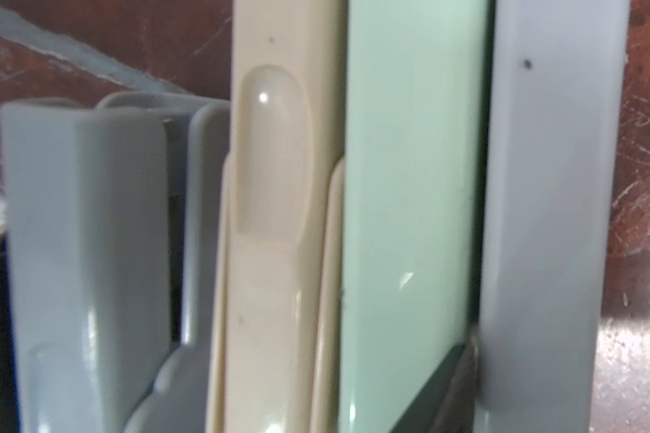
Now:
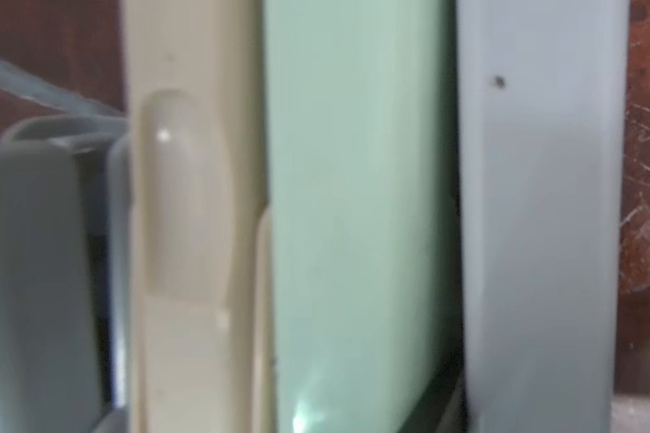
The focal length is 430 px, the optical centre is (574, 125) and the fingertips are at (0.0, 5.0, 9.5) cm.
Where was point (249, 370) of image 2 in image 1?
[317, 303]
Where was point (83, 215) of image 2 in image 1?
[167, 174]
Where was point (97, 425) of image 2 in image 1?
[168, 358]
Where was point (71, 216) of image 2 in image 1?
[158, 174]
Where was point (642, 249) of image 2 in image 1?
[637, 217]
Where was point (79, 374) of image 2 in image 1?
[157, 312]
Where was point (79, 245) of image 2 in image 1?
[163, 200]
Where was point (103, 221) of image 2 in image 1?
[180, 183]
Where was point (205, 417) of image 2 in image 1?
[278, 340]
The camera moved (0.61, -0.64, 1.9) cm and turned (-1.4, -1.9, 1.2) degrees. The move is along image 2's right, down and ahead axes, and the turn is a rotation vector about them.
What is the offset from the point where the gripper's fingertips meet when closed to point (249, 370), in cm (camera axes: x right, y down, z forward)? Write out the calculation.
Same point in image 1: (317, 303)
Lens distortion: small
Without the rotation = (317, 303) rotated by (1.4, 1.9, -1.2) degrees = (342, 293)
Shift in x = 342 - 249 = 93 px
Pixels from centre = 342 - 574 = -232 px
Depth = (focal length × move right - pixels from centre × move ahead) / shift = (430 × 0.61 - (-232) × 1.9) / 93 = (262.3 - (-440.8)) / 93 = 703.1 / 93 = 7.6 cm
Right of the camera ≈ -5.7 cm
Down from the camera ≈ 4.1 cm
From the fingertips = (right, down, depth) - fingertips = (-5.7, 4.1, 7.6) - (0.0, 5.0, 9.5) = (-5.7, -0.9, -1.9) cm
Between the fingers? no
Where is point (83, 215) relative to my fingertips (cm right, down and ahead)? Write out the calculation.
Same point in image 1: (167, 174)
Lens distortion: small
Without the rotation = (167, 174) rotated by (1.4, 1.9, -1.2) degrees = (195, 170)
Shift in x = 195 - 83 = 112 px
Pixels from centre = 195 - 574 = -379 px
Depth = (focal length × move right - pixels from centre × move ahead) / shift = (430 × 0.61 - (-379) × 1.9) / 112 = (262.3 - (-720.1)) / 112 = 982.4 / 112 = 8.8 cm
Right of the camera ≈ -10.1 cm
Down from the camera ≈ 1.7 cm
From the fingertips = (right, down, depth) - fingertips = (-10.1, 1.7, 8.8) - (0.0, 5.0, 9.5) = (-10.1, -3.3, -0.7) cm
Between the fingers? no
